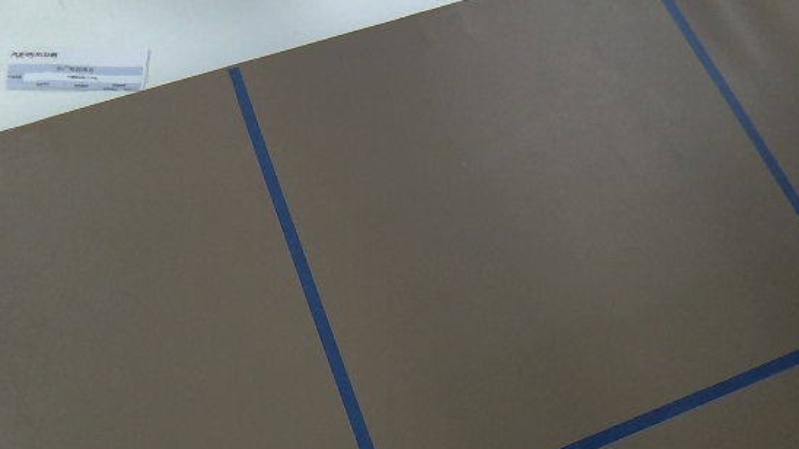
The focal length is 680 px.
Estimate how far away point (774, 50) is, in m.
0.618
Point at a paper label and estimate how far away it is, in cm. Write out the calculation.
Location: (41, 69)
Edge pixels: (8, 69), (146, 69)
Size in pixels = 146 - 8 = 138 px
Physical size ≈ 14.0 cm
Depth = focal length * physical size / size in pixels = 680 * 14.0 / 138 = 69.0 cm
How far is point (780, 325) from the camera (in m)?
0.528
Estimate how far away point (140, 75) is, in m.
0.696
